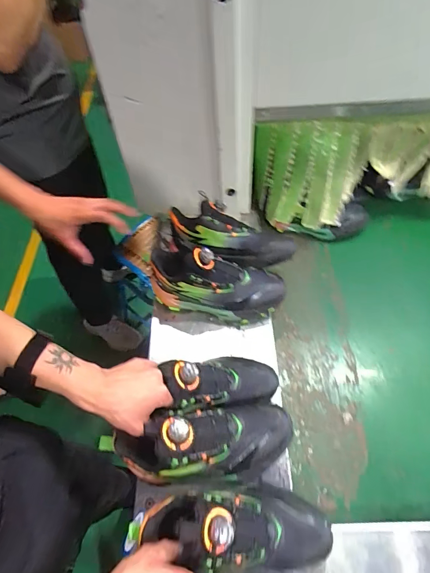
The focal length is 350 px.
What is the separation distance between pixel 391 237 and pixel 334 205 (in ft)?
0.544

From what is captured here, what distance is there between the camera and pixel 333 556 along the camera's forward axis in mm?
473

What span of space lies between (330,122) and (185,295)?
1.424ft

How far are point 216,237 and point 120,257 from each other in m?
0.536

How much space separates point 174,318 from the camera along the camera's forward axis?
0.708 m

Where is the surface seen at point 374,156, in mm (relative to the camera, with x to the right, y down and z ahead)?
(333, -271, 735)

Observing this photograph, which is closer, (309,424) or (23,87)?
(309,424)

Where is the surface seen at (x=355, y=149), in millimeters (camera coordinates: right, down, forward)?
(287, -279, 719)

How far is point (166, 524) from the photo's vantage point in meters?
0.444

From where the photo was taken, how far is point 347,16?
2.622 ft

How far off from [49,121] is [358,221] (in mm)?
743

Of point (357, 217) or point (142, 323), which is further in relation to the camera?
point (142, 323)

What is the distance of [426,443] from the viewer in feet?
2.023

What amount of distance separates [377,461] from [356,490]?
0.205 ft

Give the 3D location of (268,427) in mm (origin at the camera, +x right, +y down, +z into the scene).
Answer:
(77, 202, 504)

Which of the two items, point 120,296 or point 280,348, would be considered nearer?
point 280,348

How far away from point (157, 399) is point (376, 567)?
1.202ft

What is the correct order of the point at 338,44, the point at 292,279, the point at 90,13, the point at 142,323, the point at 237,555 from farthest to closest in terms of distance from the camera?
the point at 142,323 > the point at 338,44 > the point at 292,279 > the point at 90,13 > the point at 237,555

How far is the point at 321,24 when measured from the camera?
0.751 meters

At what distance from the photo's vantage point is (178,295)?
67.6cm

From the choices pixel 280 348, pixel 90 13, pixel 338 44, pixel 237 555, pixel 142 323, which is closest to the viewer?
pixel 237 555

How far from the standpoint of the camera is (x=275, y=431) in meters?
0.502

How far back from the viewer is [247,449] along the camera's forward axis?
491 mm
